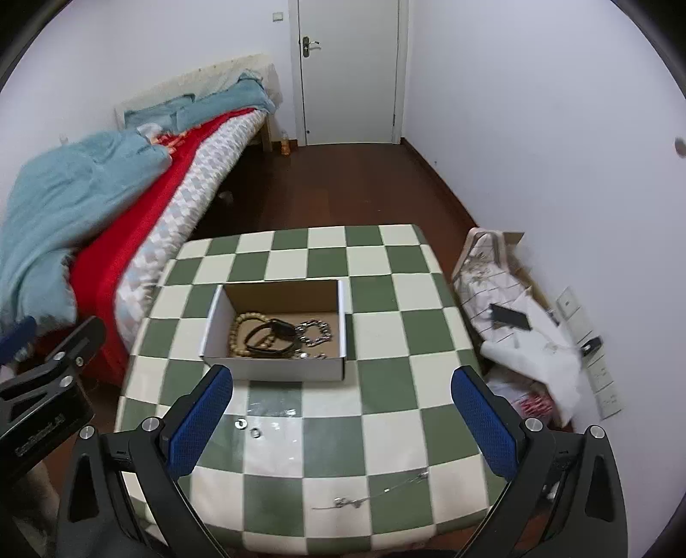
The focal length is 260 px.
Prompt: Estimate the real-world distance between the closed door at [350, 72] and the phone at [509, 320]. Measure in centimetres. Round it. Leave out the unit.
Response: 210

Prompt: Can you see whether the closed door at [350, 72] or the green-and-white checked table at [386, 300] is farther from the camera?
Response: closed door

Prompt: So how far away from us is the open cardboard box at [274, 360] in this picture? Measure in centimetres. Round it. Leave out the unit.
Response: 29

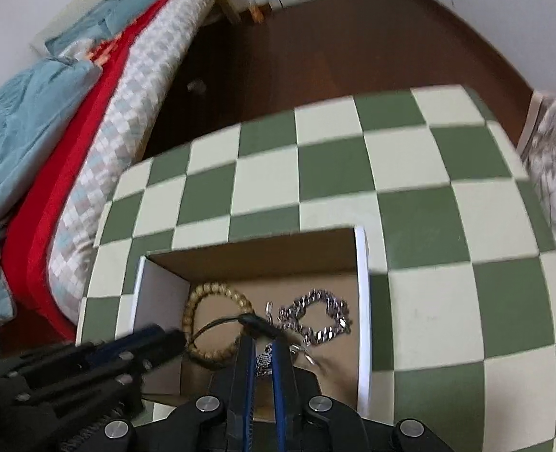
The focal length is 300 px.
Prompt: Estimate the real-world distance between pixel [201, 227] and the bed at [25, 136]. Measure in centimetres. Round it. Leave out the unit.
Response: 63

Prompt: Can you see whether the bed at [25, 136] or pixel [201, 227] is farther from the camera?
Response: bed at [25, 136]

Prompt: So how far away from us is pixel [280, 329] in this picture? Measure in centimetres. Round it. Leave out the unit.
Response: 23

